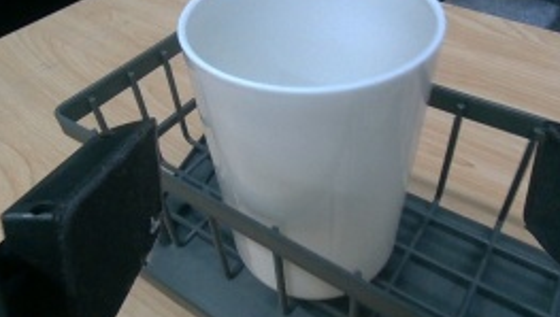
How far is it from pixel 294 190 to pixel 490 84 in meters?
0.267

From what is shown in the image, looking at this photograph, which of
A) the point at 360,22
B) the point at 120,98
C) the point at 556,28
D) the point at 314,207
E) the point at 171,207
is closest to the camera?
the point at 314,207

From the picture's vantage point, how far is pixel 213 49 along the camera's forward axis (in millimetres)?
148

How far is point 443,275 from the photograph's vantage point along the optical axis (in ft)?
0.643

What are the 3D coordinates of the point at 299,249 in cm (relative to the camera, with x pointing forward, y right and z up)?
(13.0, 0.5, -2.5)

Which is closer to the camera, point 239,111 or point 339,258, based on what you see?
point 239,111

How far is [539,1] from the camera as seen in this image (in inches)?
63.16

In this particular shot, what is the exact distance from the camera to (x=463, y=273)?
186 millimetres

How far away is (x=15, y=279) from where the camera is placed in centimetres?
6.4

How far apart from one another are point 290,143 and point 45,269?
0.064 metres

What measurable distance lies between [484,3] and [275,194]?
175.5 cm

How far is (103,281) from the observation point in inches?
2.90

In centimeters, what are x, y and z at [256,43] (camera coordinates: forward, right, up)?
(16.2, -0.8, 4.1)

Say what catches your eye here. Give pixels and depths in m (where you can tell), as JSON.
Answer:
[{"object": "cup", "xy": [316, 105], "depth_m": 0.104}, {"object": "basket", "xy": [113, 98]}]

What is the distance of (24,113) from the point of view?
34.5cm

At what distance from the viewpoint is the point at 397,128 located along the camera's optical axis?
0.387 feet

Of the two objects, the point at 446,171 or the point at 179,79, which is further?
the point at 179,79

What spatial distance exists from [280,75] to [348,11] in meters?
0.034
